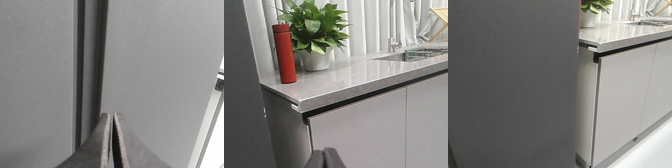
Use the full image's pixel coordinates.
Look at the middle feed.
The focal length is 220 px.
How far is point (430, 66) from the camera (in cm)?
96.5
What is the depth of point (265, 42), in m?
1.208
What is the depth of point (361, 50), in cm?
159.2
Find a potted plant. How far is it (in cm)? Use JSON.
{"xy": [314, 31], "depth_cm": 94.3}
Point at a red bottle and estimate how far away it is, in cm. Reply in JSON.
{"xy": [284, 54], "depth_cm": 84.9}
